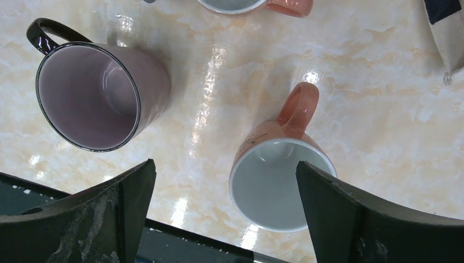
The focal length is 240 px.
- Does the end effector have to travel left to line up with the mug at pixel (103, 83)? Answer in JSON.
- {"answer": true}
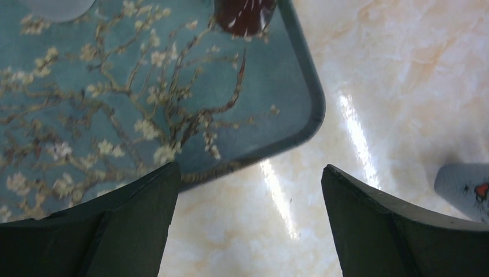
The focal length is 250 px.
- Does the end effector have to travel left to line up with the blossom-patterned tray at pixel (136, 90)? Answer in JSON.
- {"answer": true}
